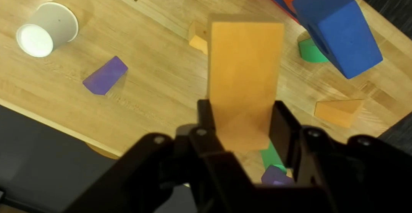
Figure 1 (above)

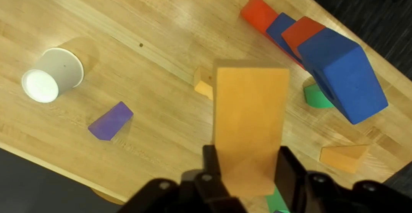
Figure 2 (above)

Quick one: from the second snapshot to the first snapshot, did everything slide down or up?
Up

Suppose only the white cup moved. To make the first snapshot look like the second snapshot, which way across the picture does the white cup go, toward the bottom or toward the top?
Toward the bottom

